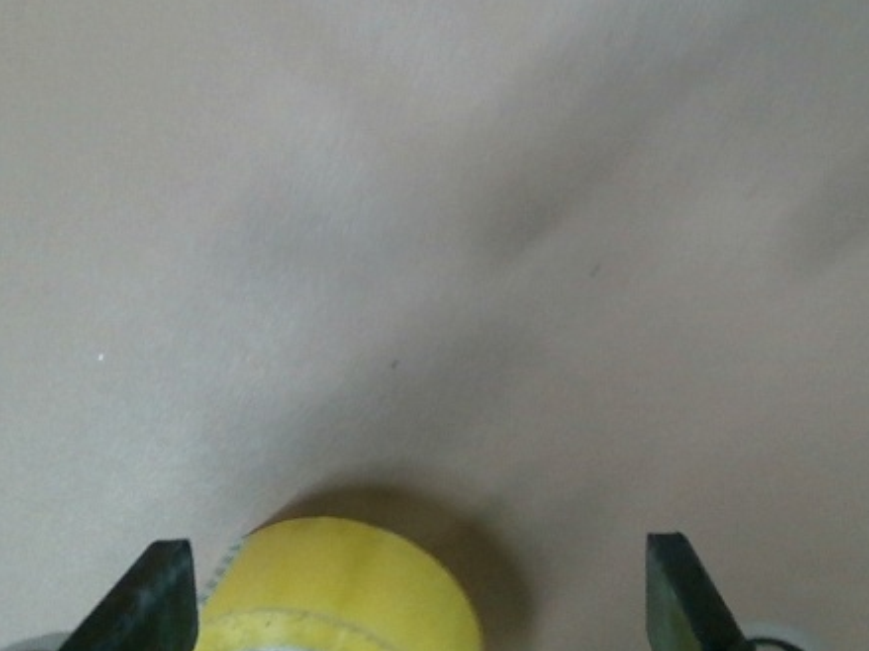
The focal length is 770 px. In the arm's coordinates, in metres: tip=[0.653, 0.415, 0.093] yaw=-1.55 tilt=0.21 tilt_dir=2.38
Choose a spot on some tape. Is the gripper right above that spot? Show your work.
Tape: pixel (337, 592)
Spot straight below the gripper: (480, 378)
Gap right in the picture: about -0.036 m
Gap up in the picture: about -0.049 m
Picture right, in the arm's axes = (cos(yaw), sin(yaw)) = (cos(-1.55), sin(-1.55)) = (0.021, -1.000)
Picture up, in the arm's axes = (-sin(yaw), cos(yaw)) = (1.000, 0.021)
Move = gap right * picture right + gap up * picture up = -0.036 * (0.021, -1.000) + (-0.049) * (1.000, 0.021) = (-0.050, 0.035) m
Goal = tip + move = (0.653, 0.415) + (-0.050, 0.035) = (0.603, 0.450) m
Length of the move = sqrt((-0.050)^2 + 0.035^2) = 0.061 m
Lined up (within 0.02 m)? 0.061 >= 0.02, so no
